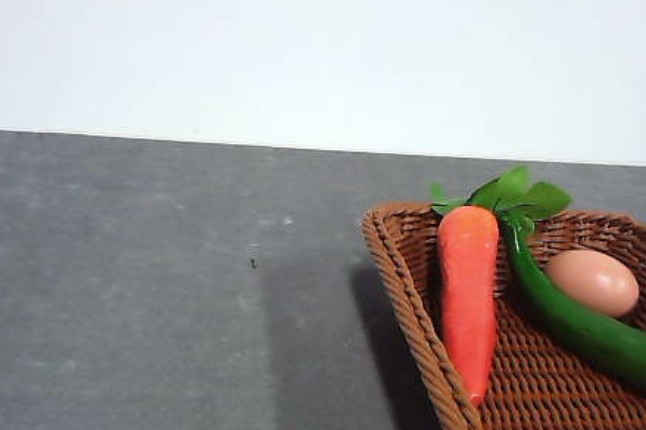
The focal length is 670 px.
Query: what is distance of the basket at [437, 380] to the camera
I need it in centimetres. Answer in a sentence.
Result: The distance from the camera to the basket at [437, 380] is 27.4 centimetres.
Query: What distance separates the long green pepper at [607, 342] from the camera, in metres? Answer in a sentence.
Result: The camera sees the long green pepper at [607, 342] at a depth of 0.371 metres.
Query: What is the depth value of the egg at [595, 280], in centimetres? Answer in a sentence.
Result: Looking through the camera, the egg at [595, 280] is about 41.2 centimetres away.
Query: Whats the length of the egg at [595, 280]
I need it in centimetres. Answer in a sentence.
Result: The real-world length of the egg at [595, 280] comes to approximately 5.7 centimetres.
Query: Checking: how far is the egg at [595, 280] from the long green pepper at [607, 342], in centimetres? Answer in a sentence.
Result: The Euclidean distance from the egg at [595, 280] to the long green pepper at [607, 342] measures 5.4 centimetres.
